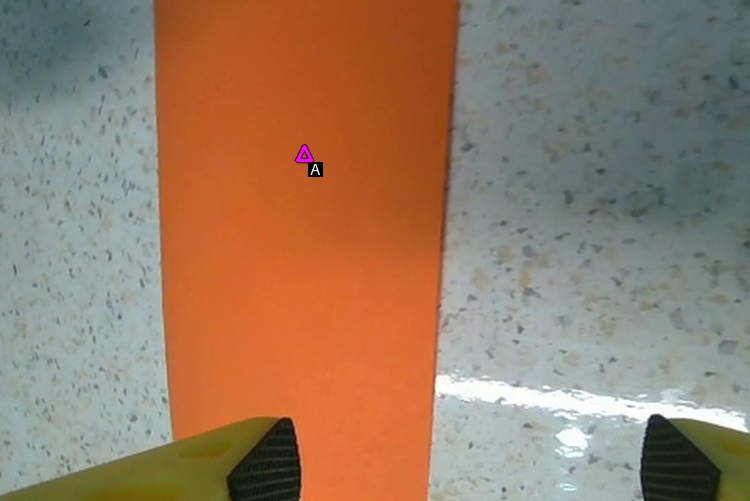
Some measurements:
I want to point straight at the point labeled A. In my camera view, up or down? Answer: Up
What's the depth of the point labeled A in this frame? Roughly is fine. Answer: Approximately 0.16 m
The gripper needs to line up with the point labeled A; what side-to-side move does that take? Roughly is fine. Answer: Left 0.04 m
